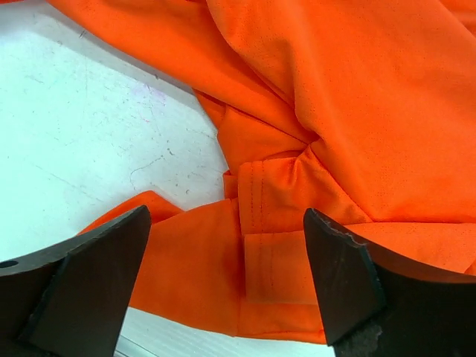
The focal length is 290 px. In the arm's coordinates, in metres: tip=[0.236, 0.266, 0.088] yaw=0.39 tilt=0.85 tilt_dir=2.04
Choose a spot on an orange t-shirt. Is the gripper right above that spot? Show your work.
Orange t-shirt: at (339, 102)
Going straight down, the gripper lands at: (234, 205)
Gap right in the image ~ 0.065 m
Gap up in the image ~ 0.066 m
Image right, in the arm's axes = (cos(yaw), sin(yaw)) = (cos(0.39), sin(0.39)) = (0.925, 0.380)
Image up, in the arm's axes = (-sin(yaw), cos(yaw)) = (-0.380, 0.925)
Move = gap right * image right + gap up * image up = 0.065 * (0.925, 0.380) + 0.066 * (-0.380, 0.925) = (0.035, 0.086) m
New position = tip + move = (0.236, 0.266) + (0.035, 0.086) = (0.271, 0.352) m
Length of the move = sqrt(0.035**2 + 0.086**2) = 0.093 m
Lined up (within 0.02 m)? 0.093 >= 0.02, so no
